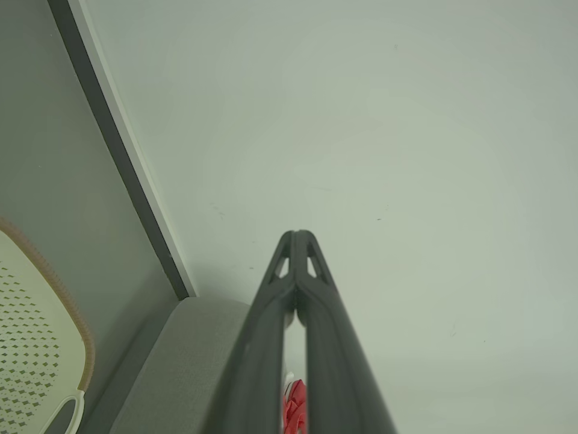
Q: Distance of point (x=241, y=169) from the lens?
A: about 24.7 inches
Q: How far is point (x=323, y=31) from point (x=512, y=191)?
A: about 17.7 inches
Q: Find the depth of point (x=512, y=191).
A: about 20.8 inches
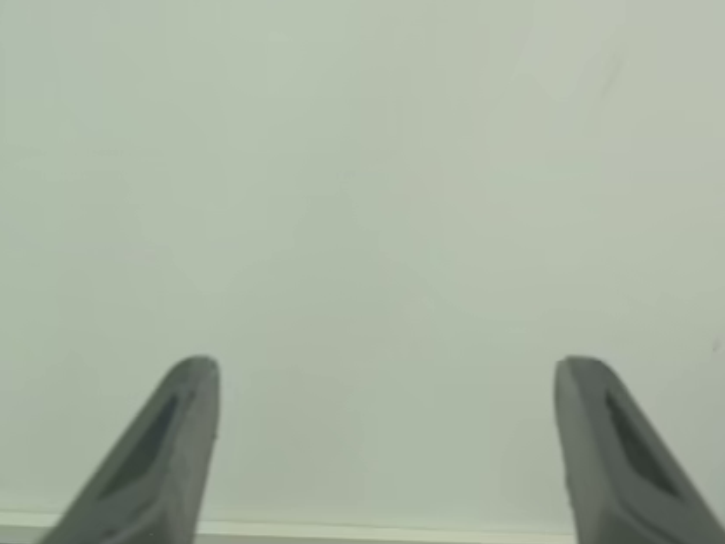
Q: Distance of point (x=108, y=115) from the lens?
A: about 22.2 inches
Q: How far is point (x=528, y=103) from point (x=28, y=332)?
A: about 15.5 inches
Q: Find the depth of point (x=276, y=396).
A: about 25.8 inches
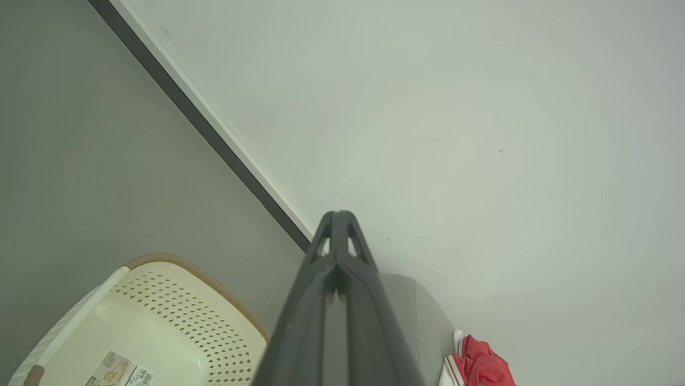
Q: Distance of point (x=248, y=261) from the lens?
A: about 26.3 inches
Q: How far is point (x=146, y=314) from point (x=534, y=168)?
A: about 31.4 inches
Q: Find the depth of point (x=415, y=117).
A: about 23.2 inches
